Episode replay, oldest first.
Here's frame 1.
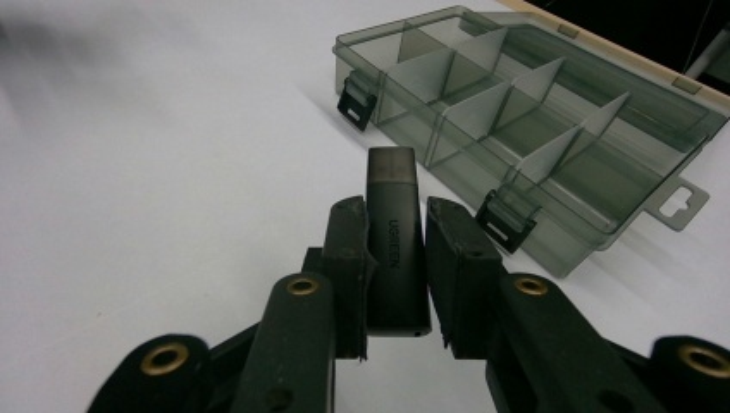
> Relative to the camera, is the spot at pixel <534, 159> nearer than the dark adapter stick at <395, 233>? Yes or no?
no
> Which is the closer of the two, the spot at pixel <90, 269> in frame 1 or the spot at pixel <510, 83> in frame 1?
the spot at pixel <90, 269> in frame 1
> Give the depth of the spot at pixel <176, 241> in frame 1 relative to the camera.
about 7.1 inches
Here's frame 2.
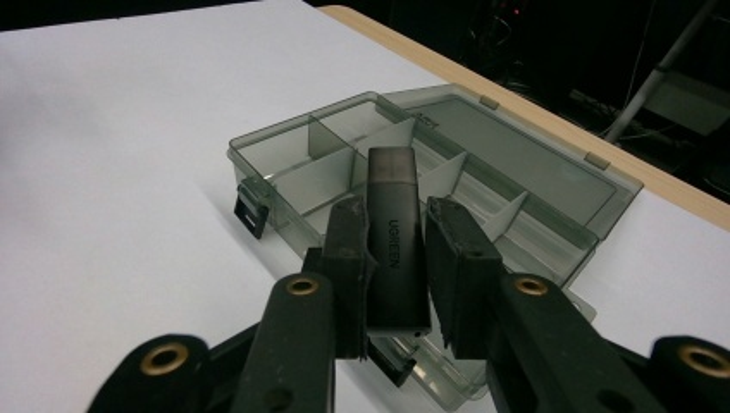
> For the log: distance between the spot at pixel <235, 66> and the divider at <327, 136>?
about 7.7 inches
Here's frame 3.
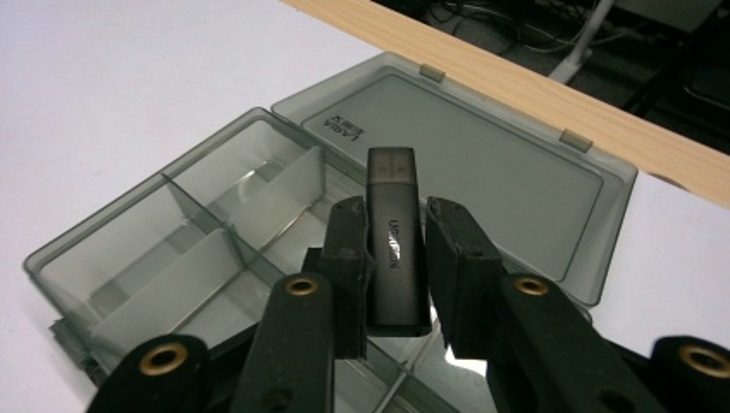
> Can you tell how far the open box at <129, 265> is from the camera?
about 7.6 inches
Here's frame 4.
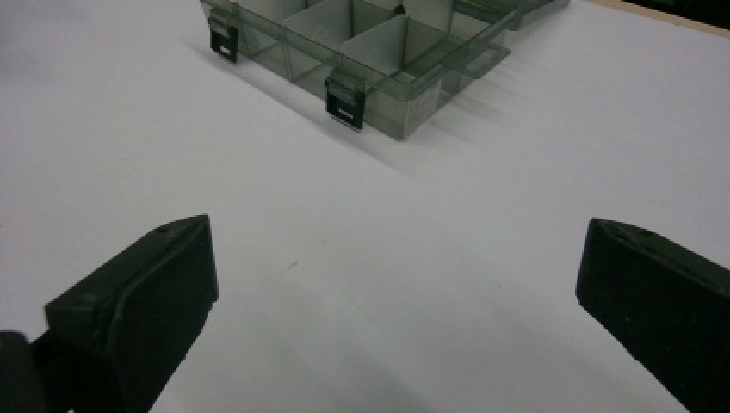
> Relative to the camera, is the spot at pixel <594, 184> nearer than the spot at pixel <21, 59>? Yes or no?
yes
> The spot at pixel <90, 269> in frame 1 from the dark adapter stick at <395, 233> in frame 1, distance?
about 5.9 inches
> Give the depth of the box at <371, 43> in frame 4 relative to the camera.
about 9.0 inches
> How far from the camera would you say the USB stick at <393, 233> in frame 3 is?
about 3.6 inches
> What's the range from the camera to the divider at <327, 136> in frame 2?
about 10.3 inches
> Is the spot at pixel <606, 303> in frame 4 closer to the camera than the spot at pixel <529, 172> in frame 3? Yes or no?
yes
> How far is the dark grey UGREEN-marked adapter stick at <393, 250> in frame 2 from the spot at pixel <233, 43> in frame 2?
about 16.4 inches
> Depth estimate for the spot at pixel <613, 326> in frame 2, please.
about 8.8 inches
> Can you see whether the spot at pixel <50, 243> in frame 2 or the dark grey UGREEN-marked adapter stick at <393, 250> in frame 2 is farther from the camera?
the spot at pixel <50, 243> in frame 2
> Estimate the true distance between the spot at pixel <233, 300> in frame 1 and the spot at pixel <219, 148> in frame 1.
about 4.0 inches
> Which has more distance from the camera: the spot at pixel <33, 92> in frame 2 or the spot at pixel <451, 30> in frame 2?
the spot at pixel <451, 30> in frame 2
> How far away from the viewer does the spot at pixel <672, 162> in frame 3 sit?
about 11.4 inches
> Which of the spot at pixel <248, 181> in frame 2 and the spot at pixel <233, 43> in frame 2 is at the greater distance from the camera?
the spot at pixel <233, 43> in frame 2
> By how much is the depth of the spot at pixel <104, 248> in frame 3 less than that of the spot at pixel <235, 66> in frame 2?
8.6 inches
